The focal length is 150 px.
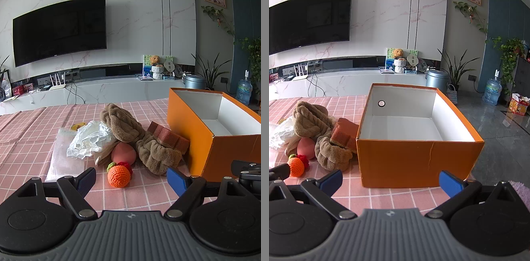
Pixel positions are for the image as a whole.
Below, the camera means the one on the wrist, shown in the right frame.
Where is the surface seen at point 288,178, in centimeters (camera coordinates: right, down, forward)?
(-22.7, 9.9, 23.6)

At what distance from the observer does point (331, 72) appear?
5.078 feet

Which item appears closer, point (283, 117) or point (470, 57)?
point (283, 117)

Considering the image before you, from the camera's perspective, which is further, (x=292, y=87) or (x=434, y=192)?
(x=292, y=87)

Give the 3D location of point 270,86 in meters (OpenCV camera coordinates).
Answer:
(-1.494, -0.540, 1.226)

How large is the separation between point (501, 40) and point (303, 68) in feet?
9.256

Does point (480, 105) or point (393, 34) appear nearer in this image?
point (393, 34)

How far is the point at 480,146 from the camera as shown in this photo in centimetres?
22.0

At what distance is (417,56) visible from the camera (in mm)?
1667

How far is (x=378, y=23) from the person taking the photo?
1385 mm

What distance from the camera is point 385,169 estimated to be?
232mm

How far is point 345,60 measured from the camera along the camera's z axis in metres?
1.570

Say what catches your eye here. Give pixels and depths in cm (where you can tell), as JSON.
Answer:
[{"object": "grey bin", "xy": [435, 79], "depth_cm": 144.9}, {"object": "water bottle", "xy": [492, 91]}, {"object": "headband", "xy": [322, 128], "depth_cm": 30.2}, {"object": "purple fuzzy rug", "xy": [528, 198]}]

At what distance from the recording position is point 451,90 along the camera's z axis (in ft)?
5.447

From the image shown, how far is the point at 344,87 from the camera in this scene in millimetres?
1504

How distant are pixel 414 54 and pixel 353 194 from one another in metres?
1.760

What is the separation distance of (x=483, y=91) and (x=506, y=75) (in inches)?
20.11

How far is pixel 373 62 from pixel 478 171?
1581 millimetres
